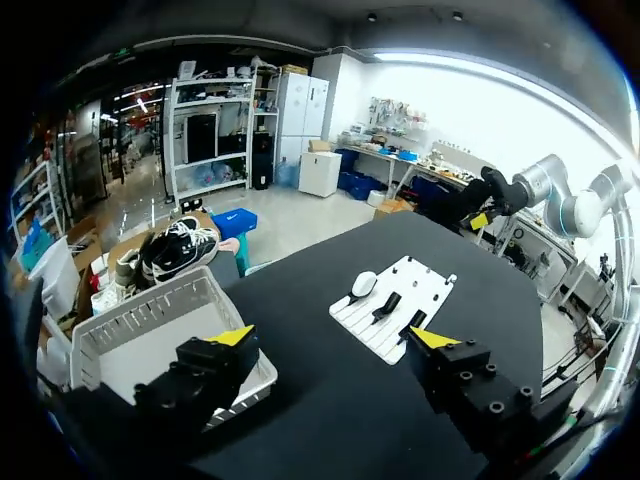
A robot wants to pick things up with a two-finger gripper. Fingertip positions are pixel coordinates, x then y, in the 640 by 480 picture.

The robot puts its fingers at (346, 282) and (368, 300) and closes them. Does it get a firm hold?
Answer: Yes

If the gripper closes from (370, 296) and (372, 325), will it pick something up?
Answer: No

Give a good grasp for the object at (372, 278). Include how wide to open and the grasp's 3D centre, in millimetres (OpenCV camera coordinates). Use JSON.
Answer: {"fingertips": [[351, 278], [374, 297]], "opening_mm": 63, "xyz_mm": [54, 70, 400]}

